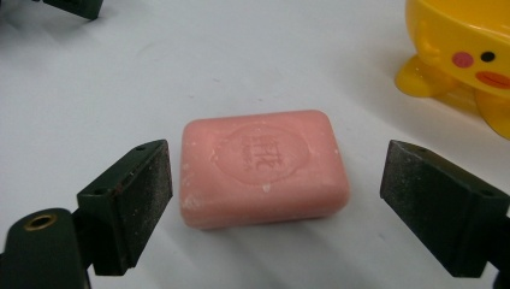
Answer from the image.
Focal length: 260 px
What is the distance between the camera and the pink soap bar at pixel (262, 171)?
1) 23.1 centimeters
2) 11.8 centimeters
2) 11.8 centimeters
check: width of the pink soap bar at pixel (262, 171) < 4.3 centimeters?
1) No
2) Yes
1) No
